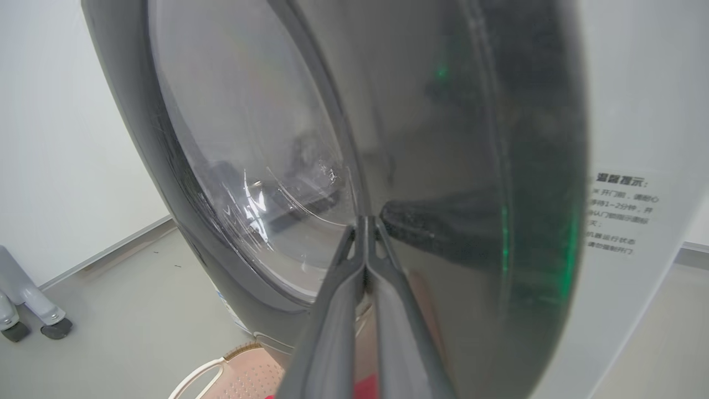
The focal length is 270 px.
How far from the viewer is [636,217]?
0.124m

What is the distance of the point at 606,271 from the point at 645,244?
0.024 meters

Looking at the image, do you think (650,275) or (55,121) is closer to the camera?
(650,275)

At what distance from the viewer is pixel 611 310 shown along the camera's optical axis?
0.489 ft

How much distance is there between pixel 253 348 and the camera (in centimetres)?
41.8

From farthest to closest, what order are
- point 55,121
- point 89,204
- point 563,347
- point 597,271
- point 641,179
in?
point 89,204, point 55,121, point 563,347, point 597,271, point 641,179

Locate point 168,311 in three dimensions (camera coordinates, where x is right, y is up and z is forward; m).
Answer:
(-0.462, -0.282, 0.671)

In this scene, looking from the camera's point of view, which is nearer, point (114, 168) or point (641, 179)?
point (641, 179)

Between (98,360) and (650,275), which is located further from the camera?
(98,360)

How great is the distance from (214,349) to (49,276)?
0.638 meters

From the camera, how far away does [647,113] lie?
0.105m

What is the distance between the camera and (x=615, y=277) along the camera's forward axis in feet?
0.462

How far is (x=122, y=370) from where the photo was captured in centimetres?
53.9

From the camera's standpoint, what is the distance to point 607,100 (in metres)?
0.110

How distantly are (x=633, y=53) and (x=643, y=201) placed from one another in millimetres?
66

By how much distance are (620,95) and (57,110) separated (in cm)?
108.0

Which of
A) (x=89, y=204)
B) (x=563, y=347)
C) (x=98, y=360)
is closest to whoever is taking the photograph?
(x=563, y=347)

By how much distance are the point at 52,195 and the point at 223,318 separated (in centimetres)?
60.0

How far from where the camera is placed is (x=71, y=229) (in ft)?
2.519

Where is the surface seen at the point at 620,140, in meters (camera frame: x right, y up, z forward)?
(0.117, 0.026, 0.114)

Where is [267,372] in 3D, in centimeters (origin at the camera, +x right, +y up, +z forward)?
(-13.6, -27.8, 43.0)

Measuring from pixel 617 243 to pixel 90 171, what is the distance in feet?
3.621

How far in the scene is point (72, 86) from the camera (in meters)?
0.698
